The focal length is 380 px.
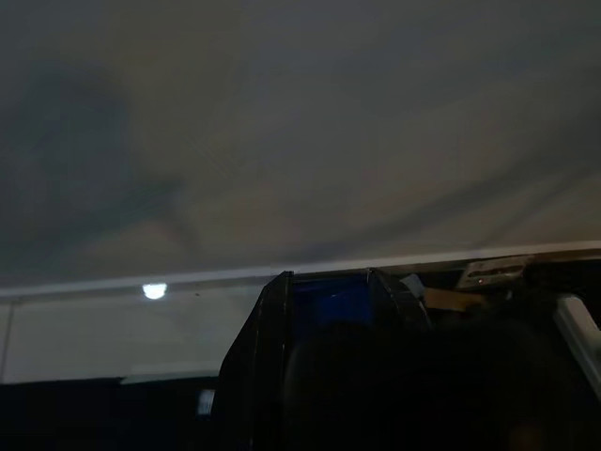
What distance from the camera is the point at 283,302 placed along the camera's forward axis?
9.7 centimetres

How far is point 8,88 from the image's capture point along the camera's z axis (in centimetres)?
19.6

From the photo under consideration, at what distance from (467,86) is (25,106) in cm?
25.0

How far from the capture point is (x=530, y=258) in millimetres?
594

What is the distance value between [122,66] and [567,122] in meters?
0.286

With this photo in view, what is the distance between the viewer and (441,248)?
548 millimetres

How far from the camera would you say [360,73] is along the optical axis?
0.204m

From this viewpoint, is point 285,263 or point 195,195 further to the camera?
point 285,263

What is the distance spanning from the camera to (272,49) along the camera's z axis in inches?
7.16

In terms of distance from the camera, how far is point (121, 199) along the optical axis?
32.3 centimetres

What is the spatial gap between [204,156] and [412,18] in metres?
0.160

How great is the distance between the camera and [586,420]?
2.81 inches

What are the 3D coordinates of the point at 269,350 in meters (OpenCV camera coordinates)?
(-0.008, 0.028, 0.084)

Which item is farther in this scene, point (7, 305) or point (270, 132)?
point (7, 305)

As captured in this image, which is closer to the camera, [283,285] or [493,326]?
[493,326]

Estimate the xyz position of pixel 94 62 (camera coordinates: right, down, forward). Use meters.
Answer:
(-0.102, -0.079, 0.183)

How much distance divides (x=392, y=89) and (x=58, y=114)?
0.192 meters

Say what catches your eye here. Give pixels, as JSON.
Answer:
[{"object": "dustpan", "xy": [329, 298]}]
